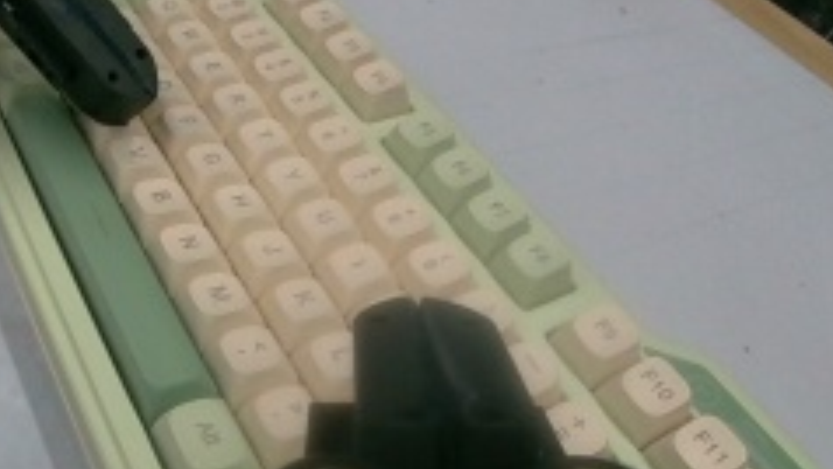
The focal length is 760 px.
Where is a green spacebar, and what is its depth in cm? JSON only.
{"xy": [162, 372], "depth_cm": 17.3}
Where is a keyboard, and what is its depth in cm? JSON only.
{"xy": [292, 197], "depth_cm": 21.5}
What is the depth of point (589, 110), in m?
0.336
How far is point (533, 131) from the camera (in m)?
0.317
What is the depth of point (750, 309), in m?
0.272
